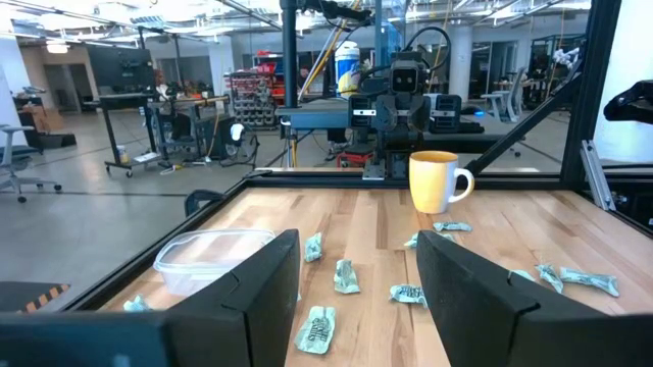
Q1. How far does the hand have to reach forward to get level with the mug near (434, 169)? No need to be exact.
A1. 14 in

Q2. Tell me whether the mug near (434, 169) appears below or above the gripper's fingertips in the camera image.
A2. above

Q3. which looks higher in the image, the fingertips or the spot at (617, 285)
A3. the fingertips

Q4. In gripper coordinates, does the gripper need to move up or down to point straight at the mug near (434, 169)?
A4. down

